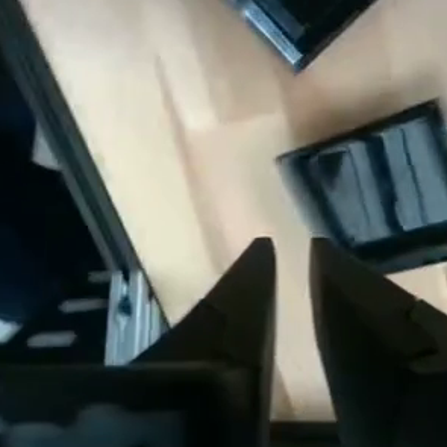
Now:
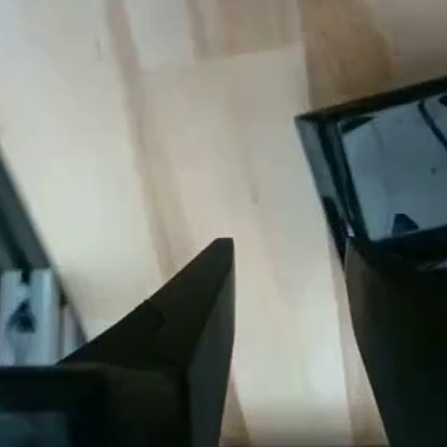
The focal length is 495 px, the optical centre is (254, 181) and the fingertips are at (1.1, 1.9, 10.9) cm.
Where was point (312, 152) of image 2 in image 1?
[297, 179]
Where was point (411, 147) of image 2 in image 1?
[356, 172]
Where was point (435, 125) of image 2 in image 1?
[371, 154]
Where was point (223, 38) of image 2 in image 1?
[233, 112]
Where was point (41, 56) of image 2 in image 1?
[129, 129]
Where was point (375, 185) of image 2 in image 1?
[337, 200]
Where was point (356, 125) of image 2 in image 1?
[322, 157]
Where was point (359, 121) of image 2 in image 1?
[324, 155]
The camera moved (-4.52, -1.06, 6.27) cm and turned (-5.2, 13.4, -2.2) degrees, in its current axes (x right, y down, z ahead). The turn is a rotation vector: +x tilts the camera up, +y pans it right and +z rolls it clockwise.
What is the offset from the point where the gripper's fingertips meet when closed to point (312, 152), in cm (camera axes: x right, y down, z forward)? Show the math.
In image 1: (297, 179)
Lens distortion: small
Without the rotation = (297, 179) rotated by (5.2, -13.4, 2.2) degrees = (181, 133)
Shift in x = 181 - 312 = -131 px
Pixels from centre = 181 - 254 = -73 px
Depth = (focal length * move right - pixels from centre * move ahead) / shift = (495 * (-4.52) - (-73) * 6.27) / (-131) = (-2237.4 - (-457.71)) / (-131) = -1779.69 / (-131) = 13.6 cm
Right of the camera = (x - centre x) * depth / focal length = (312 - 254) * 13.6 / 495 = 1.6 cm
Down from the camera = (y - centre y) * depth / focal length = (152 - 181) * 13.6 / 495 = -0.8 cm
Offset = (right, down, depth) - fingertips = (1.6, -0.8, 13.6) - (1.1, 1.9, 10.9) = (0.5, -2.7, 2.7) cm
Between the fingers? no
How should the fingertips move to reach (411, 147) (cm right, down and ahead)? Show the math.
In image 1: (356, 172)
Lens distortion: small
Without the rotation = (356, 172) rotated by (5.2, -13.4, 2.2) degrees = (240, 129)
Shift in x = 240 - 411 = -171 px
Pixels from centre = 240 - 254 = -14 px
Depth = (focal length * move right - pixels from centre * move ahead) / shift = (495 * (-4.52) - (-14) * 6.27) / (-171) = (-2237.4 - (-87.78)) / (-171) = -2149.62 / (-171) = 12.6 cm
Right of the camera = (x - centre x) * depth / focal length = (411 - 254) * 12.6 / 495 = 4.0 cm
Down from the camera = (y - centre y) * depth / focal length = (147 - 181) * 12.6 / 495 = -0.9 cm
Offset = (right, down, depth) - fingertips = (4.0, -0.9, 12.6) - (1.1, 1.9, 10.9) = (2.9, -2.8, 1.7) cm
Between the fingers? no
